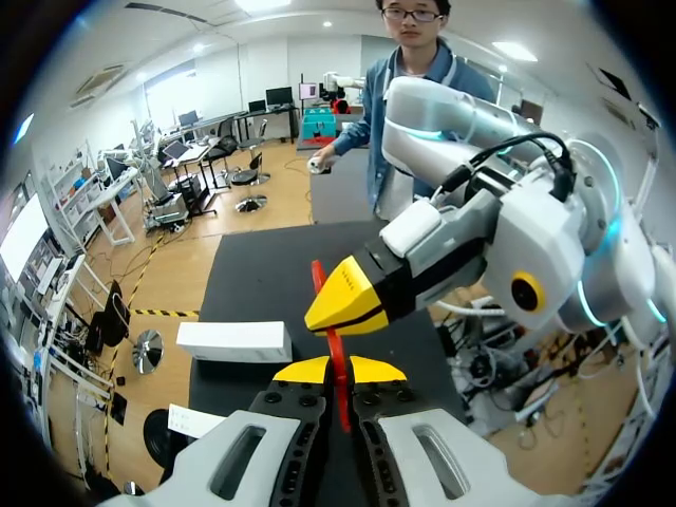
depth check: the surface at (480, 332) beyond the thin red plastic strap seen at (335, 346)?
yes
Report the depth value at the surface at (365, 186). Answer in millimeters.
1844 mm
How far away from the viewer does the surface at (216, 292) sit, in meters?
0.639 m
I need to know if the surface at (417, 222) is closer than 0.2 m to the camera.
yes
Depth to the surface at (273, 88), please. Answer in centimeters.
353.8 cm
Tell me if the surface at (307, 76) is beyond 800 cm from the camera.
no
